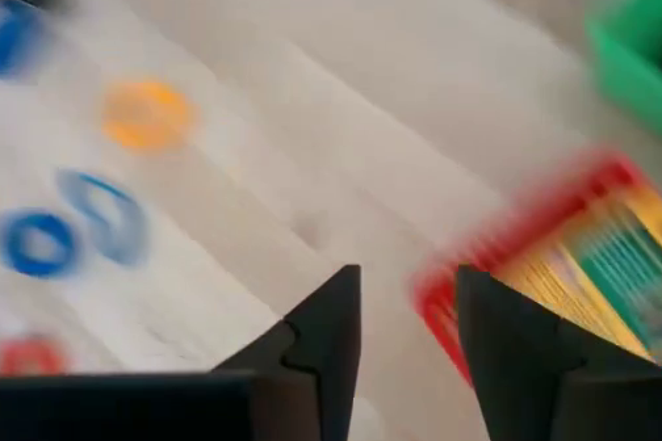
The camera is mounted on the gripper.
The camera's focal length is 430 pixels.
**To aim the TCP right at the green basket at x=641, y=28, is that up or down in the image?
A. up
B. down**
A

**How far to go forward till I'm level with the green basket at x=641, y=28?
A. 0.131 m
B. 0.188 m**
A

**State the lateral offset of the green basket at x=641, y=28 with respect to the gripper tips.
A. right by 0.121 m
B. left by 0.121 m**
A

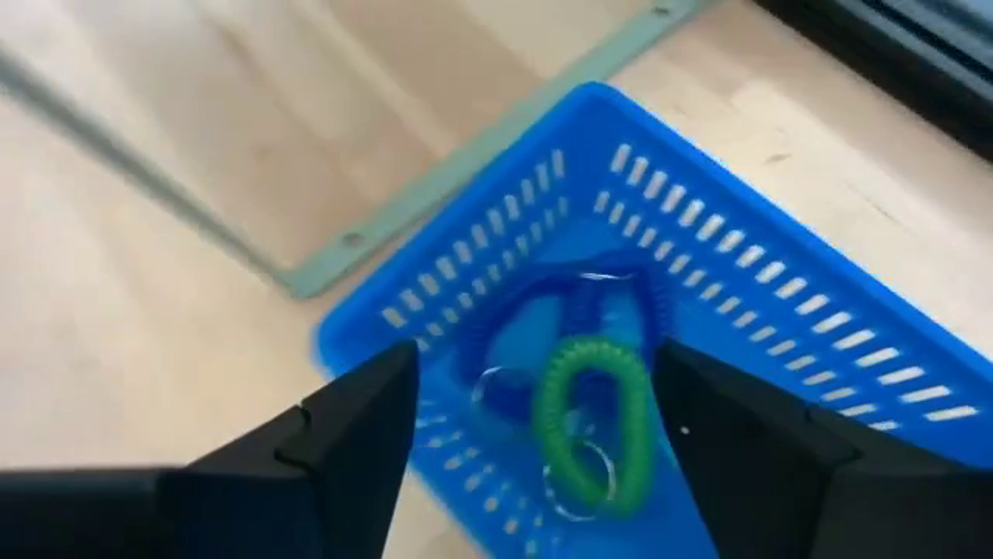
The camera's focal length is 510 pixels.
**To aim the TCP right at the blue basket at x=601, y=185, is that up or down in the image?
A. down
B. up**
B

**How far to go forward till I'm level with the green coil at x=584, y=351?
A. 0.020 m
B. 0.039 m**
B

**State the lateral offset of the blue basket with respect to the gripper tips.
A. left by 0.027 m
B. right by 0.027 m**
B

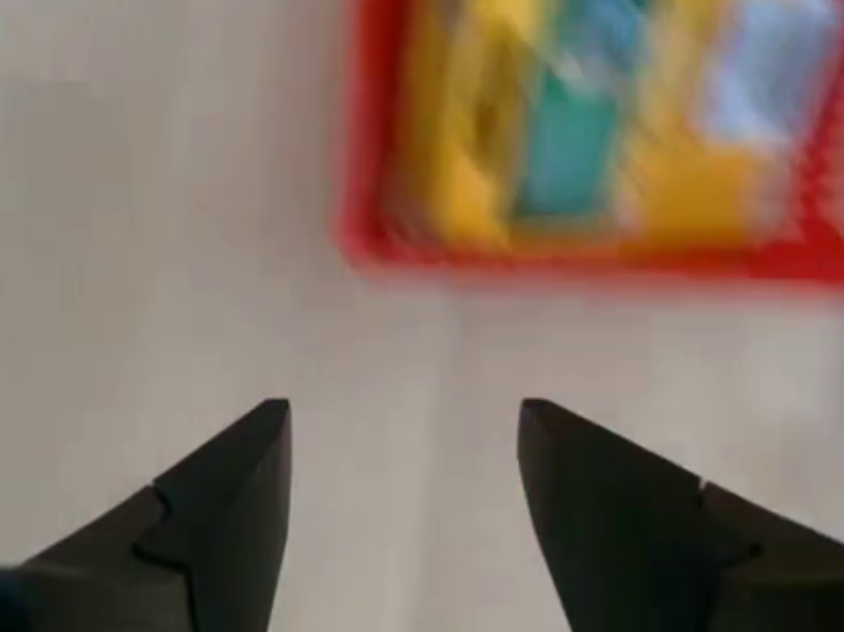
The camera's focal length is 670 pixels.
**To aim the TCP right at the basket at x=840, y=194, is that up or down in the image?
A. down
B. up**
B

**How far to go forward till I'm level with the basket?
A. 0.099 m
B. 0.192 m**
A

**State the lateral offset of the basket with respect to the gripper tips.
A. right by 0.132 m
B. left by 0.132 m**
A

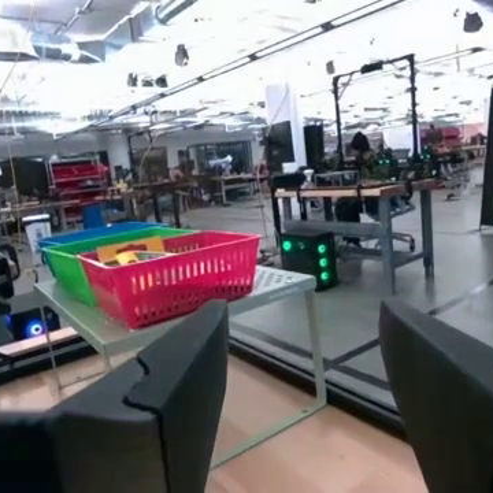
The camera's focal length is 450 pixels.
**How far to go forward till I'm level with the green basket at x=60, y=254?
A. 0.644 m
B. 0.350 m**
B

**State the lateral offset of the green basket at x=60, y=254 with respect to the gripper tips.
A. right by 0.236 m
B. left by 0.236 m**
B

